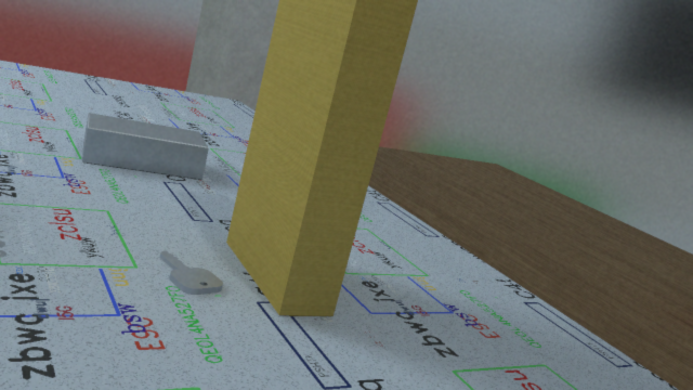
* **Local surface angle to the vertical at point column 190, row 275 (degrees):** 90
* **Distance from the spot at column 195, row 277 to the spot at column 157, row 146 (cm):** 19.1
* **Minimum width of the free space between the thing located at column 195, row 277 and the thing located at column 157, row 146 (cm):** 15.7
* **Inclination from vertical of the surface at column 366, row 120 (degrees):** 0
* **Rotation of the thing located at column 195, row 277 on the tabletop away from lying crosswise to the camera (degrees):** 48
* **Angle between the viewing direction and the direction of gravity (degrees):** 76
